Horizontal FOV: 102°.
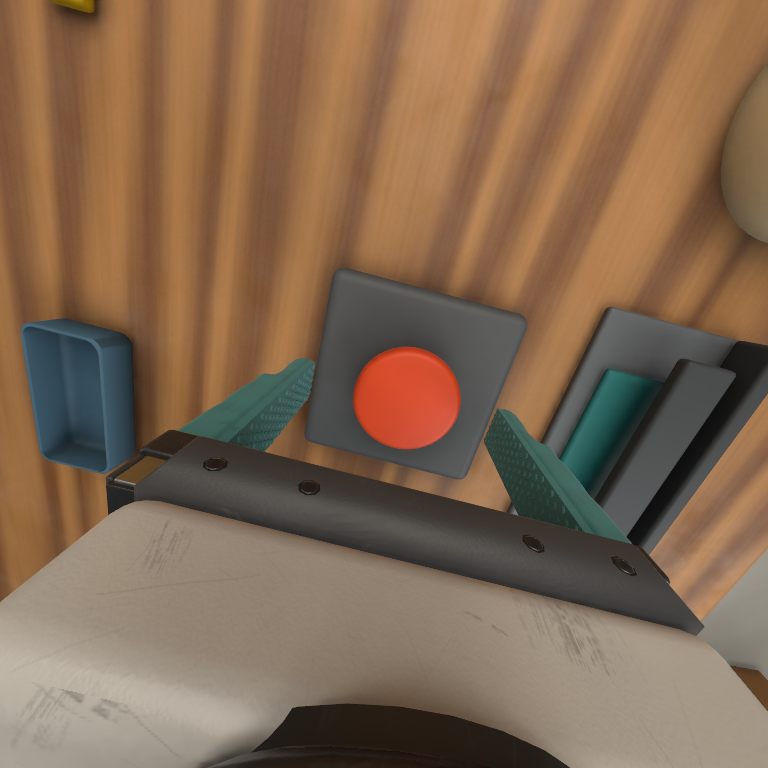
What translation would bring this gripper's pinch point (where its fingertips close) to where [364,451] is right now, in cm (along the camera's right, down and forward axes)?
(-2.6, 4.3, 6.2)

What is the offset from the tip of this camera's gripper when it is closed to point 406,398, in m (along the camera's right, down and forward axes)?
(0.004, -0.002, 0.010)

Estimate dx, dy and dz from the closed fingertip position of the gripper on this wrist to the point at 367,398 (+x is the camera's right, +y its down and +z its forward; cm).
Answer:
(-2.1, -0.2, 1.2)

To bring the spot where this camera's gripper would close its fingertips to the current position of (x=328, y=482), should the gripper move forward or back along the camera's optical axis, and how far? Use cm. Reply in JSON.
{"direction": "back", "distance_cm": 11.6}

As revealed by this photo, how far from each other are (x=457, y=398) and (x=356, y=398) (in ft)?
0.211

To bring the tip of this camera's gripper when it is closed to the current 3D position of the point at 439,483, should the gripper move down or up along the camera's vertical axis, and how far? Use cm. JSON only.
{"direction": "down", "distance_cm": 7.8}

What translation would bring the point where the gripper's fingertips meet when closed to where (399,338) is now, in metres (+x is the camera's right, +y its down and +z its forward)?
(0.000, -0.043, 0.030)

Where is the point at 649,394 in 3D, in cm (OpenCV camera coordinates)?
(19.1, 0.8, 22.0)

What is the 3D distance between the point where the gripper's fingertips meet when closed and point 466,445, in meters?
0.085

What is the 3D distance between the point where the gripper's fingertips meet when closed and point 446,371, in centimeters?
3.4

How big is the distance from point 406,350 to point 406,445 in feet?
0.213

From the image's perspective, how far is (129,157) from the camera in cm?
20.6

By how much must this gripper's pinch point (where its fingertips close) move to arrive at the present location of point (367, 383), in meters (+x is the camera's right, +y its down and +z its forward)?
(-0.021, -0.011, 0.009)

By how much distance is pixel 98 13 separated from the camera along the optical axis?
0.182 meters

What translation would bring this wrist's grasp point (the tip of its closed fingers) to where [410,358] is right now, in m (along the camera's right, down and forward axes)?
(0.005, -0.027, 0.001)

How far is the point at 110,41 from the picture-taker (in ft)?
0.609

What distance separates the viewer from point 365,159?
0.645 ft

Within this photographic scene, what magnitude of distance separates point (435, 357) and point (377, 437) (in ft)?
0.216

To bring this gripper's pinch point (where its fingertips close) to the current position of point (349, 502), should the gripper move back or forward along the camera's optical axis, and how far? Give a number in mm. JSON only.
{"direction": "back", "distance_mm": 120}

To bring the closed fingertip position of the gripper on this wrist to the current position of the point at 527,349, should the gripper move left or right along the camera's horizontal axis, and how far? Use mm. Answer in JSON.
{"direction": "right", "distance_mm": 97}
